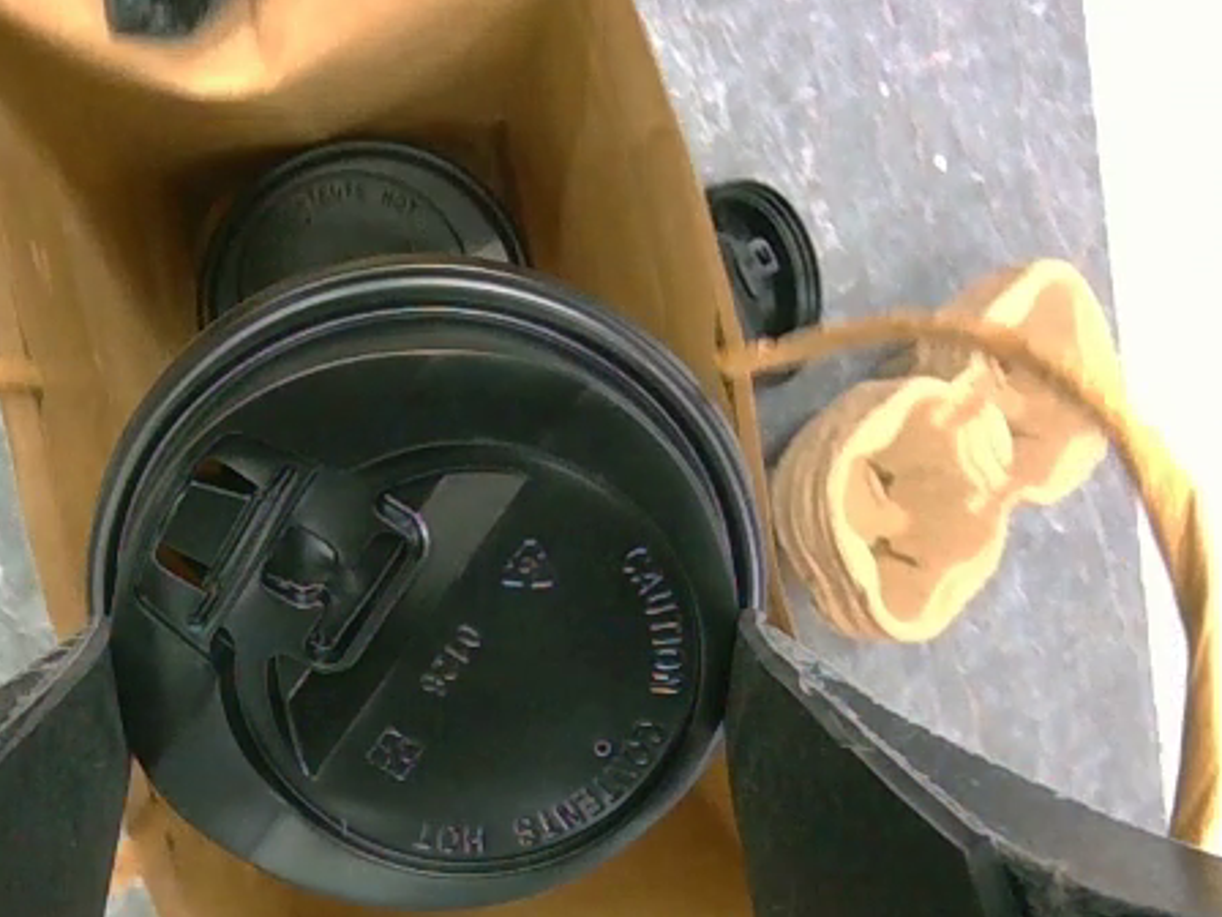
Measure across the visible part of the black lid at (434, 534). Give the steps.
Physical span ~ 8.1 cm
Edge pixels: (322, 888), (518, 274)
Apparent span = sqrt((518 - 322)**2 + (888 - 274)**2) = 645 px
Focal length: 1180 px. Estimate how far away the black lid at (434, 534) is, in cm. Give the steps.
Depth = focal length * physical span / apparent span = 1180 * 8.1 / 645 = 14.8 cm
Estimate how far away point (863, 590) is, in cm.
50.2
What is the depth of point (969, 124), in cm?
64.1
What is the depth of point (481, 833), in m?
0.149
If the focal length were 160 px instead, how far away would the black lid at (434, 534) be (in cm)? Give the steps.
Depth = focal length * physical span / apparent span = 160 * 8.1 / 645 = 2.0 cm
